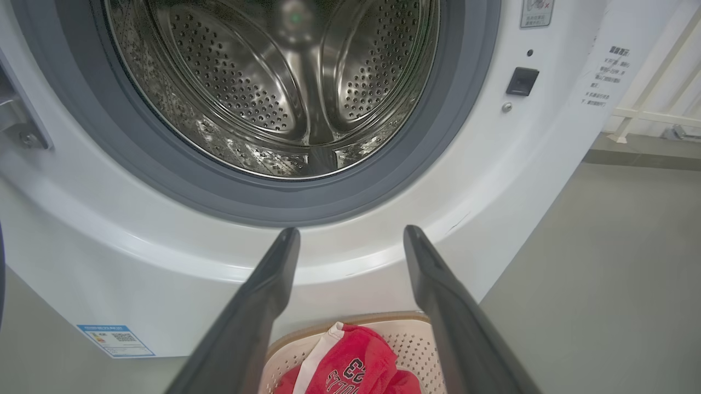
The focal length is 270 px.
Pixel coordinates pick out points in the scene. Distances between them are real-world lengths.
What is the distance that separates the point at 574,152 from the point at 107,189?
0.429 metres

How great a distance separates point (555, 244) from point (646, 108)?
2.991 feet

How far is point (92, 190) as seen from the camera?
0.231m

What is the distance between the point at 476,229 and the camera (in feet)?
0.987

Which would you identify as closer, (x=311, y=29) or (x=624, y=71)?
(x=624, y=71)

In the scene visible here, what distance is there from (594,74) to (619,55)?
0.068 ft

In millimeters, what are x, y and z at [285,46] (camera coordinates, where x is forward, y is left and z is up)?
(469, 111, 252)

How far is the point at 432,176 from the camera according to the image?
270mm

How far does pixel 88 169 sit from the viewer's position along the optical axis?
219mm

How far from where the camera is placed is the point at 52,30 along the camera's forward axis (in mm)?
156

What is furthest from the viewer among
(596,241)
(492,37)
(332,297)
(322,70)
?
(596,241)

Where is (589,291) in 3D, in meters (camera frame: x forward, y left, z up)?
(0.607, -0.564, -0.240)

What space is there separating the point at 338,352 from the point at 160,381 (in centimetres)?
30.5

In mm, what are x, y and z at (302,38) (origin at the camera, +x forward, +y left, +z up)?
(452, 78, 257)

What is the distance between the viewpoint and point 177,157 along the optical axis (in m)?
0.257

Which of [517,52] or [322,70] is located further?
[322,70]

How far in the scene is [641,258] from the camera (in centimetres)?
69.7

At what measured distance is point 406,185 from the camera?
27.4 cm

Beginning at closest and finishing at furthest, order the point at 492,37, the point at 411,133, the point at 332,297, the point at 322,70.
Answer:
the point at 492,37
the point at 411,133
the point at 332,297
the point at 322,70

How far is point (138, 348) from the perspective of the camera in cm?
40.2

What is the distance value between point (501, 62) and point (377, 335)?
1.160 ft

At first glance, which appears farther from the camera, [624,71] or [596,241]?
[596,241]

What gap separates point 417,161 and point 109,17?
11.07 inches
